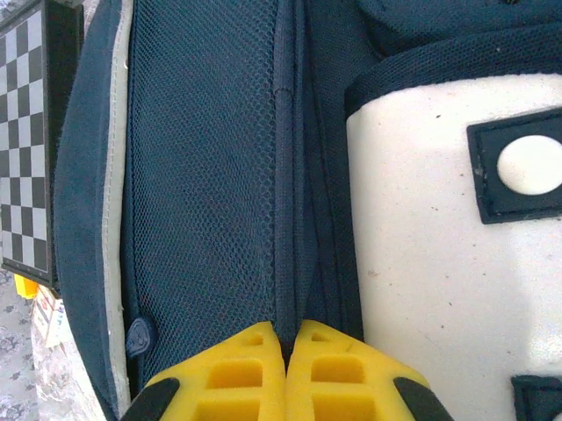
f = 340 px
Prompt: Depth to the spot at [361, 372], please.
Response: It's roughly 6.8 cm from the lens.

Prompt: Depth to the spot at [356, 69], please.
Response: It's roughly 11.0 cm from the lens.

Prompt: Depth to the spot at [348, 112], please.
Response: It's roughly 10.5 cm from the lens.

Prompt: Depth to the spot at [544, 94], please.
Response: It's roughly 7.5 cm from the lens.

